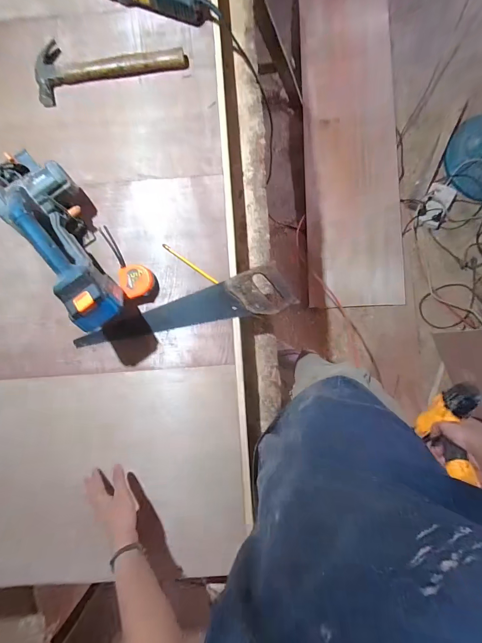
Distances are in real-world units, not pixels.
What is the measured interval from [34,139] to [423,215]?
58.46 inches

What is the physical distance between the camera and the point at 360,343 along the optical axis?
55.14 inches

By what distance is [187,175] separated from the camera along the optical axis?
698mm

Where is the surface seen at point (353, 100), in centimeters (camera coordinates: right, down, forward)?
(53.4, -104.7, 146.5)

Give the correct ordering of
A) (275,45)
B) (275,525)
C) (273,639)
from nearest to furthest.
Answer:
(273,639), (275,525), (275,45)

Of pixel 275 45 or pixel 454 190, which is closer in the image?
pixel 275 45

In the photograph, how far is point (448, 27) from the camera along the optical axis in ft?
4.650

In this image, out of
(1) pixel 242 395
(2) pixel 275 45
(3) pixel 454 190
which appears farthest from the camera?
(3) pixel 454 190

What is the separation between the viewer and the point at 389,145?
4.771 feet

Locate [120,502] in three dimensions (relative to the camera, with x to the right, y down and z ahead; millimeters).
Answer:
(-215, 322, 549)

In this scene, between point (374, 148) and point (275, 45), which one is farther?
point (374, 148)

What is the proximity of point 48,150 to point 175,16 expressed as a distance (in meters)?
0.414

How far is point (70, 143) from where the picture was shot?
69.5cm

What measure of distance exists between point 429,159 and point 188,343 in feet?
4.903

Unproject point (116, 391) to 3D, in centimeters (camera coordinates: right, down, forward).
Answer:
(-27.3, 15.3, 67.7)

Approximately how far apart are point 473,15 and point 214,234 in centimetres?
176.7

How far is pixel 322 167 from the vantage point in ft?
4.727

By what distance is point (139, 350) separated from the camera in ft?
2.201

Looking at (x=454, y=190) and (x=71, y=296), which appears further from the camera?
(x=454, y=190)

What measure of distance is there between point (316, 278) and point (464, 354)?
2.233ft

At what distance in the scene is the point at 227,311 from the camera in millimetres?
676

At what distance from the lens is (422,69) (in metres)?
1.443

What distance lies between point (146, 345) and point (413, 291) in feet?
4.093
